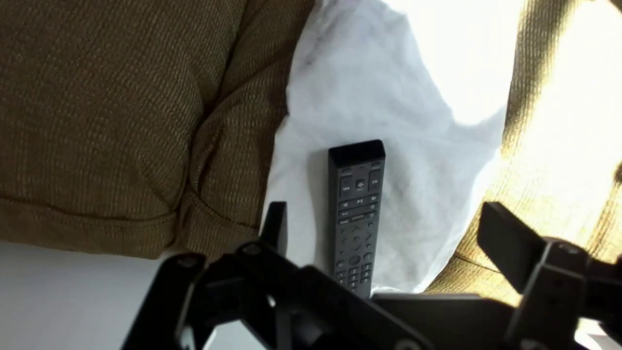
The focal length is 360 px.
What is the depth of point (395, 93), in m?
0.290
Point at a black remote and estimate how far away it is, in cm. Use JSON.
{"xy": [357, 158], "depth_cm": 27.5}
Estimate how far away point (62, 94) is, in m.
0.271
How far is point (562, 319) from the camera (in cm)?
7.8
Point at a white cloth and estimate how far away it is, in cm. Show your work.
Position in the image: (400, 77)
Edges: (285, 117), (498, 153)
Size in pixels = sqrt((498 - 285)**2 + (153 - 117)**2) = 216 px
Physical size ~ 18.0 cm
Distance from the camera = focal length * physical size / size in pixels = 360 * 18.0 / 216 = 30.0 cm
